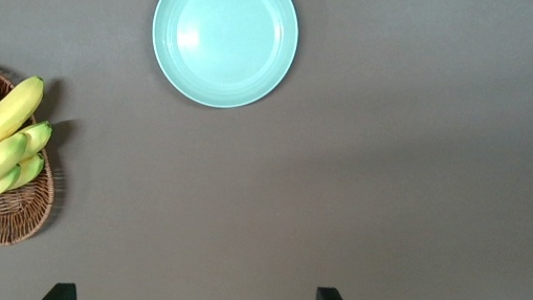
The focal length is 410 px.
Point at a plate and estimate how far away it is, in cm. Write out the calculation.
Position in the image: (224, 28)
Opposite edges: (153, 32), (297, 32)
Size in pixels = 297 - 153 = 144 px
Real size ~ 19.8 cm
Depth = focal length * real size / size in pixels = 410 * 19.8 / 144 = 56.4 cm
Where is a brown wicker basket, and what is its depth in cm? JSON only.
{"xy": [5, 219], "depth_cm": 63.6}
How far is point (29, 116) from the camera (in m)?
0.58
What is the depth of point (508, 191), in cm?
62.2
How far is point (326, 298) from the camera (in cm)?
14.1
